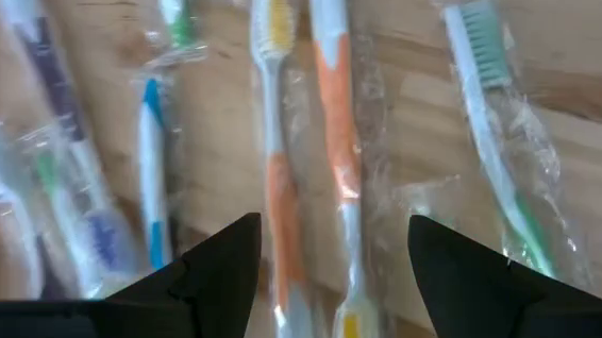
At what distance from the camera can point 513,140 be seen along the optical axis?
118 mm

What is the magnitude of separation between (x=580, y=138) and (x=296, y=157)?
10.1 centimetres

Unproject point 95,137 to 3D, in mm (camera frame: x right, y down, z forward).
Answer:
(-98, -15, 166)

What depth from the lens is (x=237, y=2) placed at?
0.15 meters

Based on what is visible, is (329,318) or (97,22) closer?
(329,318)

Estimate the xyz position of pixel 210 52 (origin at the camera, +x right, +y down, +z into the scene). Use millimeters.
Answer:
(-40, -51, 152)

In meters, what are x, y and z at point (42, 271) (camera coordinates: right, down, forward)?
(-0.127, 0.050, 0.170)

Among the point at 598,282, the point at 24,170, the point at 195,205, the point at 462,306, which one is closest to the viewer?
the point at 462,306

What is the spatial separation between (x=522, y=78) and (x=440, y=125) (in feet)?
0.10

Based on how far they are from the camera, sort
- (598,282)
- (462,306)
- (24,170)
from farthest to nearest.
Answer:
1. (24,170)
2. (598,282)
3. (462,306)

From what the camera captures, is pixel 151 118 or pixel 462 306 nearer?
pixel 462 306

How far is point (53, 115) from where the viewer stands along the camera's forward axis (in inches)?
6.79

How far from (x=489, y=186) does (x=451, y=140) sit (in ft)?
0.07

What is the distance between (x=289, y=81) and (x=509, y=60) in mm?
82

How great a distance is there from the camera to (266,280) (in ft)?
0.46

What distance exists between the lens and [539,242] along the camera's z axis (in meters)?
0.11

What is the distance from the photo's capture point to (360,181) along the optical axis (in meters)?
0.13

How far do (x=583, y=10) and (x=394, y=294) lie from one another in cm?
12.0

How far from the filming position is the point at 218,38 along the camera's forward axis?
151 millimetres

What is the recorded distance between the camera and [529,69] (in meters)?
0.12

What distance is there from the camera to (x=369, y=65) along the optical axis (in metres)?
0.13

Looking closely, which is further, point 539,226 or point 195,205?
point 195,205

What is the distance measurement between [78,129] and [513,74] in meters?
0.19
